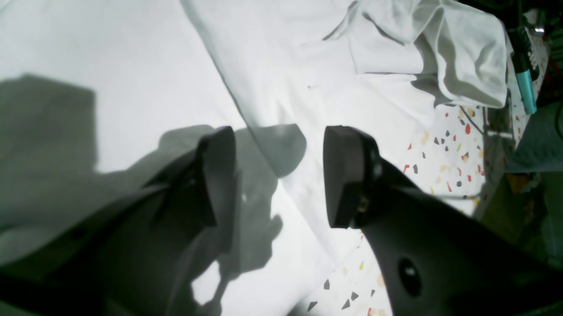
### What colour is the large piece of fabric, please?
White.

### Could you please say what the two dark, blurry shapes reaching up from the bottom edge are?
The gripper's fingers.

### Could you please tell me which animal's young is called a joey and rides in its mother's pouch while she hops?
A kangaroo's young is called a joey.

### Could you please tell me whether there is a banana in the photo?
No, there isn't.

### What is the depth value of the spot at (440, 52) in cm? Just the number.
23.3

